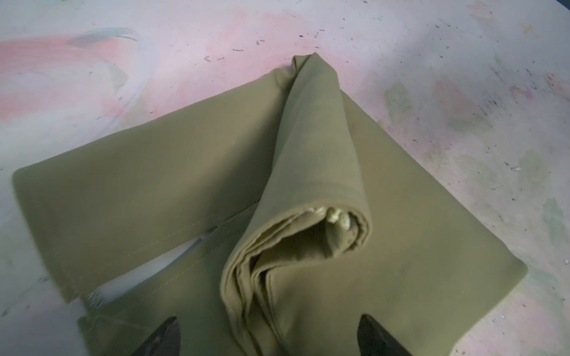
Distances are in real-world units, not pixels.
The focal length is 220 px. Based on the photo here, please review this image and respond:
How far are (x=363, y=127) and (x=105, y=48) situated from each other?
0.718 ft

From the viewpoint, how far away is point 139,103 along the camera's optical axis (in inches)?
6.37

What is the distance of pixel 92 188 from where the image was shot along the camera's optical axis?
125 mm

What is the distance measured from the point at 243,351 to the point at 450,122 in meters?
0.250

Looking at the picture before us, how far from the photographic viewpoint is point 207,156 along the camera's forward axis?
147mm

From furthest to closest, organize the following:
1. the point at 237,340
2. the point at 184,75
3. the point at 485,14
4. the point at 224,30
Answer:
1. the point at 485,14
2. the point at 224,30
3. the point at 184,75
4. the point at 237,340

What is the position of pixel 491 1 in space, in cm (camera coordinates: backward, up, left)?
(-32.2, 21.7, -27.1)

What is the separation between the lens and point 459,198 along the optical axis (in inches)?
7.42

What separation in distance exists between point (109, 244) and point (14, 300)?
0.053 metres

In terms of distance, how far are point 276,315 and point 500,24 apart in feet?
1.365

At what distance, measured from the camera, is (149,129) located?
147mm

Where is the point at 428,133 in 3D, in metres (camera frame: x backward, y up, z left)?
(-0.209, 0.037, -0.129)

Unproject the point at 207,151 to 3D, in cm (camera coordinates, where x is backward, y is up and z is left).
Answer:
(-14.8, 1.7, 5.4)

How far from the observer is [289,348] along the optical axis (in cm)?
10.7

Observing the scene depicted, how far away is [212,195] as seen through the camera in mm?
140

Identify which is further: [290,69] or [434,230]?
[290,69]

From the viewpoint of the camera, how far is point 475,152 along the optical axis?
21.2 centimetres

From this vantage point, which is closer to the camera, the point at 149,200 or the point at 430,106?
the point at 149,200

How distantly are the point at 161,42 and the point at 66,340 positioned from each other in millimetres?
211

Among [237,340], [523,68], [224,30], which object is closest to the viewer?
[237,340]

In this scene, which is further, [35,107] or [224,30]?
[224,30]

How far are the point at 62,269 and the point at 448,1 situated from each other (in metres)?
0.459

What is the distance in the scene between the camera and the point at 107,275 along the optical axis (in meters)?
0.115
